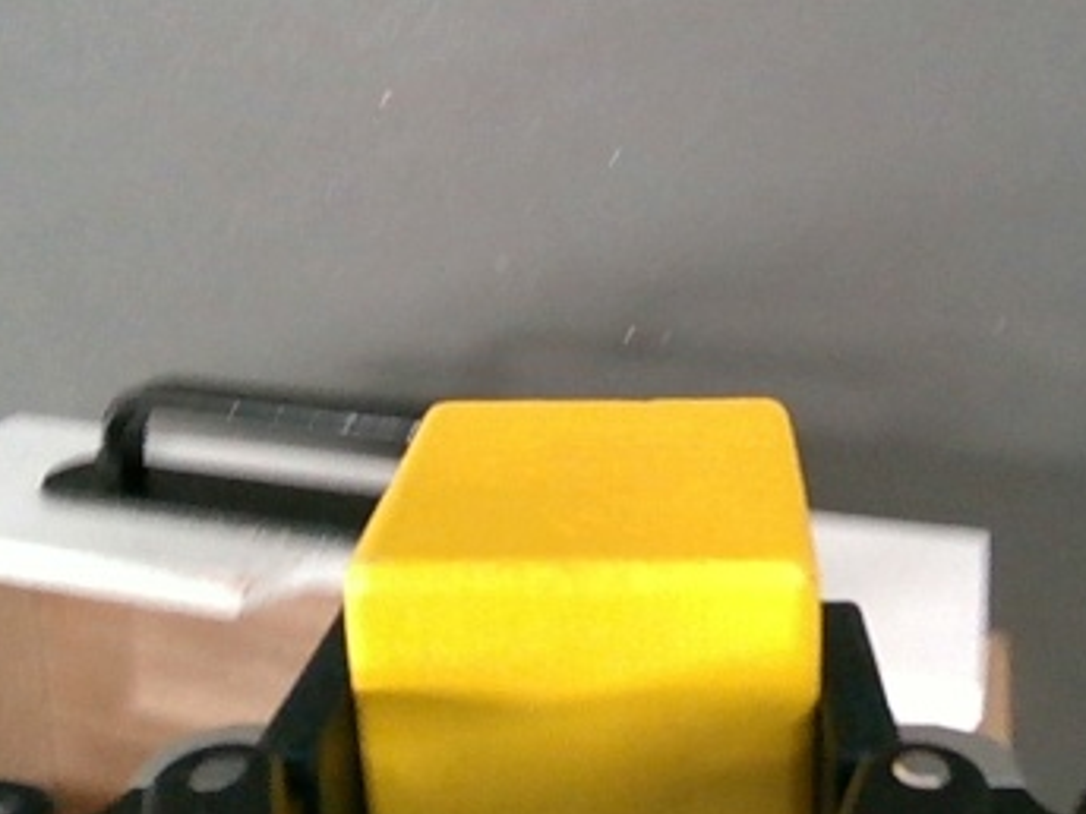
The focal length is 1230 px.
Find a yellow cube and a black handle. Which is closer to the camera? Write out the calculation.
Yellow cube: pixel (585, 673), depth: about 12.6 cm
Black handle: pixel (269, 427), depth: about 35.8 cm
Compare the depths: 12.6 < 35.8
Closer: yellow cube
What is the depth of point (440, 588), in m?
0.12
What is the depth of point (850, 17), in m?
0.41
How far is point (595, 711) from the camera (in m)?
0.13
